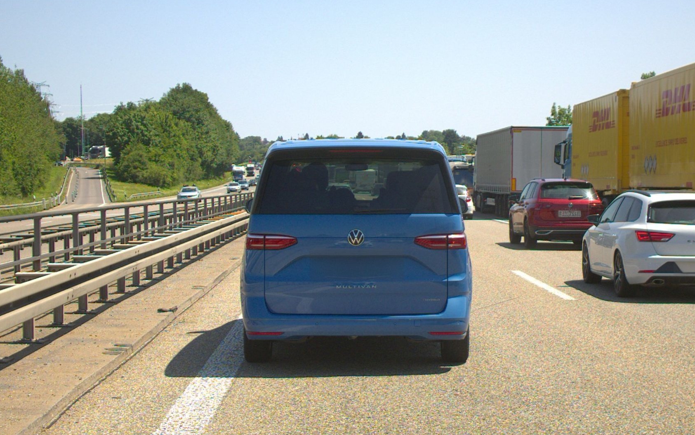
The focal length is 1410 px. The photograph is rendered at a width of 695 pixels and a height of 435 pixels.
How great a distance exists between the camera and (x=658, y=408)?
31.1 feet

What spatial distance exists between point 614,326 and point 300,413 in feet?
20.5

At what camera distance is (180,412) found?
366 inches

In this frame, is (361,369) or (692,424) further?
(361,369)

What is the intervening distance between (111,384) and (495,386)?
9.34ft

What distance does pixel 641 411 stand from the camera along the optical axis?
928cm

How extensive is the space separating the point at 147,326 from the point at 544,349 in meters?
3.96

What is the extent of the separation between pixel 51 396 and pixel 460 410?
2730mm

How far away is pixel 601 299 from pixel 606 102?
23351mm

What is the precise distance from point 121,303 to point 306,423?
761 cm

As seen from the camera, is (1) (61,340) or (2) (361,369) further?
(1) (61,340)

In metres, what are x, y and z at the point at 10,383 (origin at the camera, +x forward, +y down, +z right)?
(10.04, 1.17, -2.39)

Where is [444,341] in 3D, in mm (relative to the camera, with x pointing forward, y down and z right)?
(10763, 940, 738)

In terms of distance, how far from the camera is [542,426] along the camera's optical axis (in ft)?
28.9

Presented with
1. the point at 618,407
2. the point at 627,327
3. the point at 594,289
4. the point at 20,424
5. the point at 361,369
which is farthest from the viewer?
the point at 594,289

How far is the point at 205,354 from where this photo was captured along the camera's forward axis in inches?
492

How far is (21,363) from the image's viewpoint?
1115 cm

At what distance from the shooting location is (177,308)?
51.8 feet

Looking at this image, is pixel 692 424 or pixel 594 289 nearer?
pixel 692 424

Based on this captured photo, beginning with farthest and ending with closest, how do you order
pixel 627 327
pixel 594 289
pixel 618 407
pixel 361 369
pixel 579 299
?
pixel 594 289 → pixel 579 299 → pixel 627 327 → pixel 361 369 → pixel 618 407

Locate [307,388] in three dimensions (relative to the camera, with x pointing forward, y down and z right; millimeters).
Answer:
(10535, 1261, -294)

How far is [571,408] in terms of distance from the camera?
9.54 meters

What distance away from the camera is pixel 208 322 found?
593 inches
